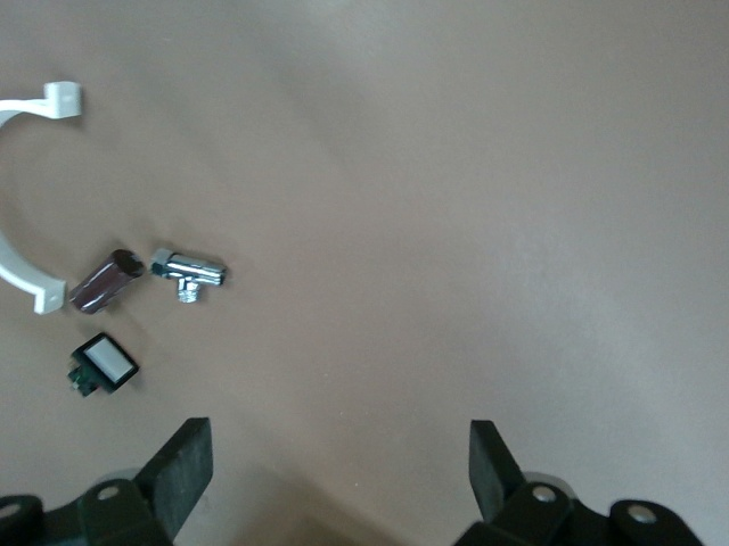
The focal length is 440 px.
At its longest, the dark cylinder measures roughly 6.6 centimeters.
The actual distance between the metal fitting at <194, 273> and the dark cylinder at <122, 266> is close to 6.1 centimeters.
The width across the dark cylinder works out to 2.6 centimeters.
